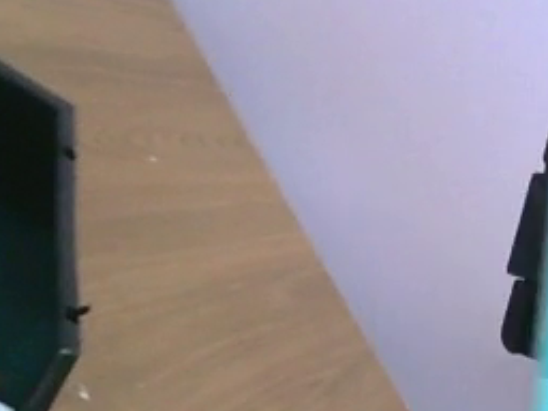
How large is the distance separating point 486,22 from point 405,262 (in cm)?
20.9

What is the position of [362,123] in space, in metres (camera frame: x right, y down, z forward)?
(0.078, -0.070, 0.742)

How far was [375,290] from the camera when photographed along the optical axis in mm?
742

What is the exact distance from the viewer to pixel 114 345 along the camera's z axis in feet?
1.513

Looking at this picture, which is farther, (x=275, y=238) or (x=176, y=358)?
(x=275, y=238)

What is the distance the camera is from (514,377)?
27.02 inches

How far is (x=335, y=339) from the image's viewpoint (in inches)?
26.19

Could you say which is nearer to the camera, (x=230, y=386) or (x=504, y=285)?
(x=230, y=386)

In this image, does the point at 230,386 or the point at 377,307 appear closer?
the point at 230,386

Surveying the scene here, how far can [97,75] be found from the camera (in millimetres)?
606

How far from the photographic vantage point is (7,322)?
0.349 meters

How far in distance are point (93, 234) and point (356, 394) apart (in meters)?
0.256

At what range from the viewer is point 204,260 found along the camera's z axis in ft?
1.910

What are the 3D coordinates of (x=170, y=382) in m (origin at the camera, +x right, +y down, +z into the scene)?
(-0.059, 0.102, 0.481)

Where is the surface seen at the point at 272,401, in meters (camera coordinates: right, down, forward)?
(-0.001, 0.130, 0.549)

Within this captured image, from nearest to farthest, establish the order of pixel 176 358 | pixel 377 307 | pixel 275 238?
pixel 176 358
pixel 275 238
pixel 377 307

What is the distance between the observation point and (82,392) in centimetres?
42.3

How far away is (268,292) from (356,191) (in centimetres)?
16.2

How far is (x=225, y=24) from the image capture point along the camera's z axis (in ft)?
2.632

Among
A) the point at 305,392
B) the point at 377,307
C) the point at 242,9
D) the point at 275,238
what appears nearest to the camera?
the point at 305,392

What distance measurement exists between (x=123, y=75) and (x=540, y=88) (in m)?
0.323

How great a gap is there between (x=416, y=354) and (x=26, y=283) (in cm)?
44.7

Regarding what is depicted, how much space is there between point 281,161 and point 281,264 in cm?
14.2
